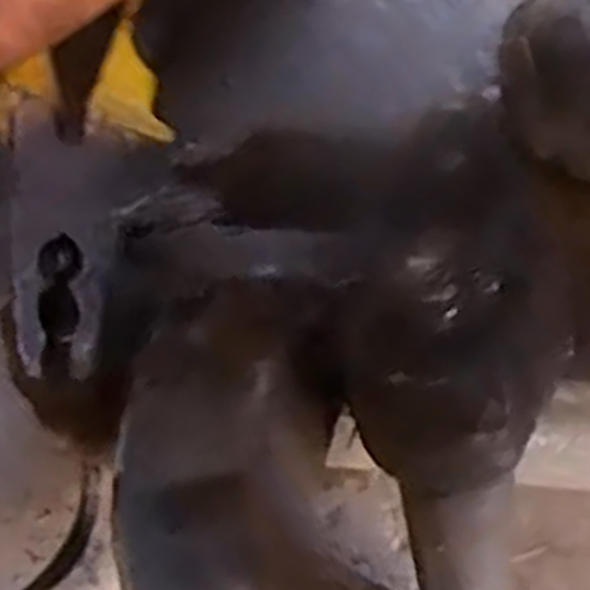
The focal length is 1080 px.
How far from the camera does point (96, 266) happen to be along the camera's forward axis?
30.9 centimetres

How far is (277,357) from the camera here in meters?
0.306

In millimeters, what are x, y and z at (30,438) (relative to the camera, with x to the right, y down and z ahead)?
(-102, 56, 418)

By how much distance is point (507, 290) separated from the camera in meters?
0.275

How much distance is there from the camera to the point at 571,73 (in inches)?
17.04

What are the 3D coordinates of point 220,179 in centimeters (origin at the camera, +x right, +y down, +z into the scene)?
(-2.5, -3.8, 36.9)

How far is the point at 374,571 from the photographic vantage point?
397 millimetres

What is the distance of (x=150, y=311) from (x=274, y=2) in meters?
0.216

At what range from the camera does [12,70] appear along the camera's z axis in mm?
310

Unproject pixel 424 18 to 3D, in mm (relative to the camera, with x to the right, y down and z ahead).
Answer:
(60, -126, 500)

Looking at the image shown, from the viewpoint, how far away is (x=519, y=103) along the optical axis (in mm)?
440

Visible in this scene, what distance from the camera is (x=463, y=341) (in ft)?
0.878

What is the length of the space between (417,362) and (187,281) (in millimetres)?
96

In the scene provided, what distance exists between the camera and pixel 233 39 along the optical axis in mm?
486
